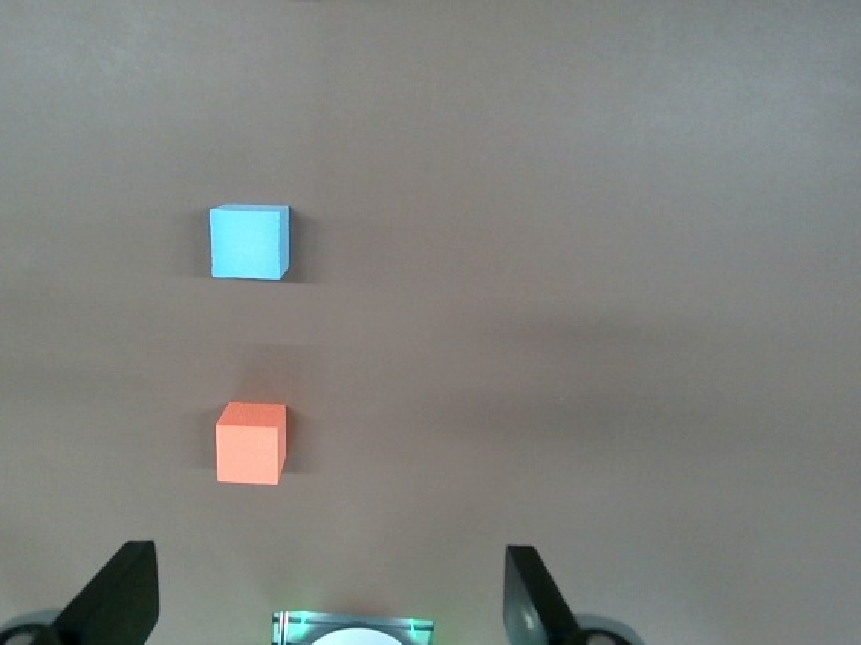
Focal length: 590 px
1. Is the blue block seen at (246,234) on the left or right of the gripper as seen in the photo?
Left.
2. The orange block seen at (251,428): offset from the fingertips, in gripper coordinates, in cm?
Left: 10.5 centimeters / down: 7.0 centimeters / forward: 40.5 centimeters.
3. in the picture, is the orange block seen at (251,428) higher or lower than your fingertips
Higher.
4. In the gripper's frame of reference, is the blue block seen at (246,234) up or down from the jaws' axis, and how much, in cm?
Up: 11.3 centimeters.
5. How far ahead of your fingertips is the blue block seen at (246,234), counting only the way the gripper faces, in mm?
Around 366 millimeters.
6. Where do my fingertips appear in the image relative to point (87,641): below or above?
Above.
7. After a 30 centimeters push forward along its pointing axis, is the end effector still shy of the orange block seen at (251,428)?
Yes.
